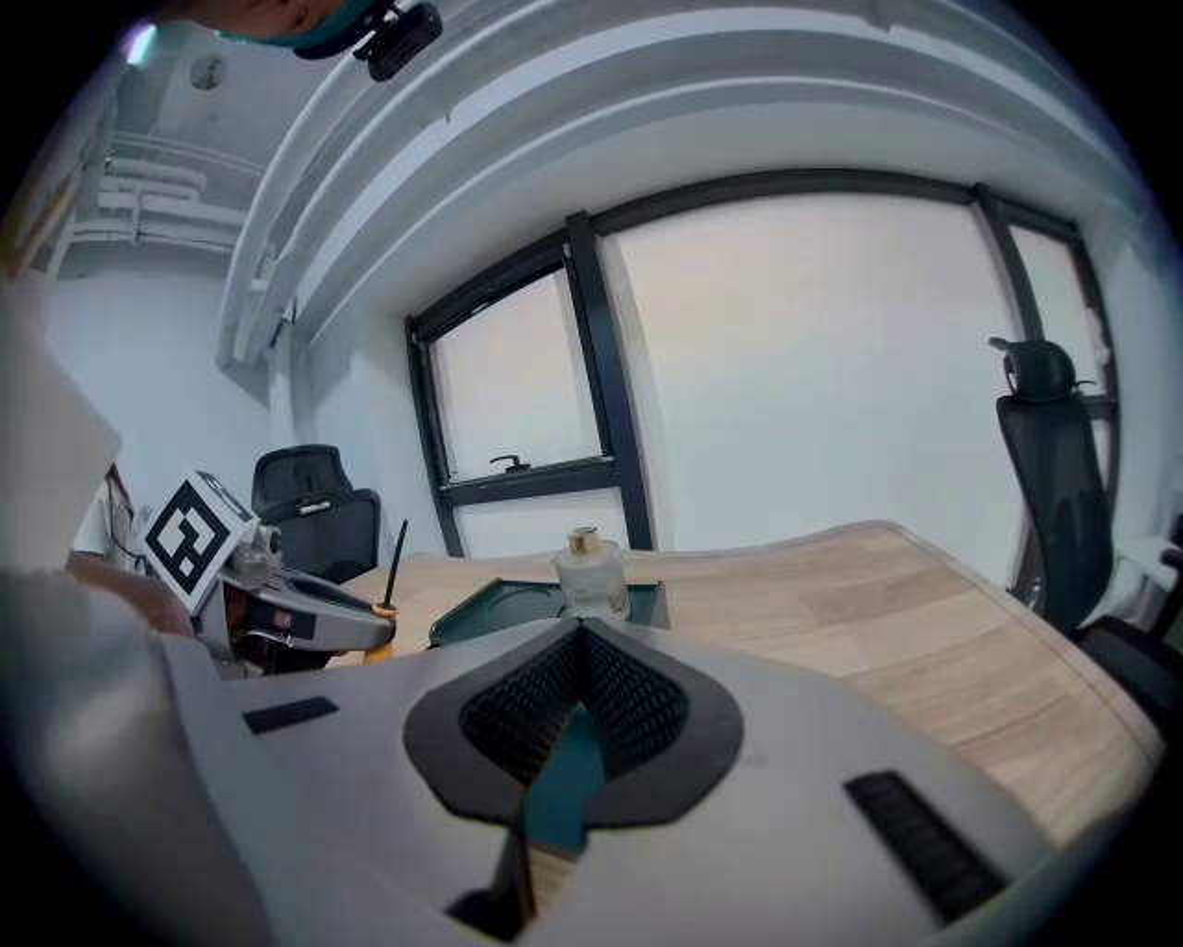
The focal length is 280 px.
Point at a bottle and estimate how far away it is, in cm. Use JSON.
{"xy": [588, 566], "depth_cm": 24.4}
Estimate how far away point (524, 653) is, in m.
0.08
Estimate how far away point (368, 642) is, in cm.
15.2
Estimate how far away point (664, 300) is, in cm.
77.3
